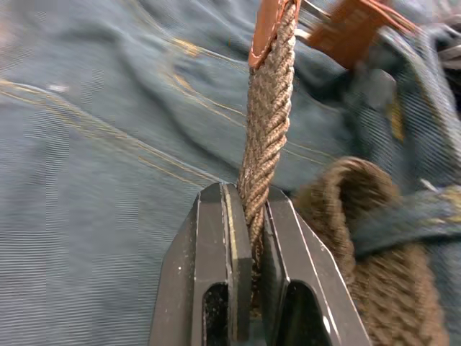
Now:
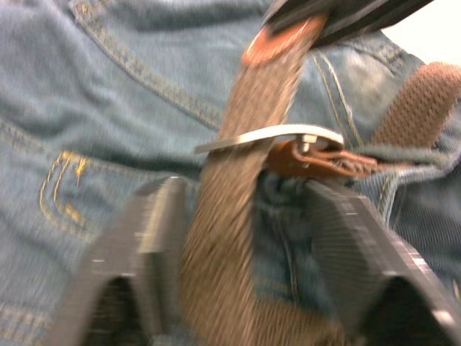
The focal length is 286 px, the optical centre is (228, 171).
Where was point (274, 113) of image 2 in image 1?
moved
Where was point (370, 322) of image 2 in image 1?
on the gripper
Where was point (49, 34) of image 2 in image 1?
out of view
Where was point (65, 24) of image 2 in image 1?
out of view
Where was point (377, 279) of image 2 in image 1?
on the gripper
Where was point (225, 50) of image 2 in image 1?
out of view
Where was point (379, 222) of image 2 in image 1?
on the gripper
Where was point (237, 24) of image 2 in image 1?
out of view
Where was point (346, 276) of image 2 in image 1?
on the gripper
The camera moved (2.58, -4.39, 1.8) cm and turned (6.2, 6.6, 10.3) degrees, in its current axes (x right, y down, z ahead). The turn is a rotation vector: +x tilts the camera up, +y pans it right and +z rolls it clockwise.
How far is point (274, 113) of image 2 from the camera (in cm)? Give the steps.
In image 1: it moved, so can't triangulate
Depth: about 8.0 cm
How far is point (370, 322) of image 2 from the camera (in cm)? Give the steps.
In image 1: it moves with the camera, so can't triangulate
Depth: about 6.1 cm
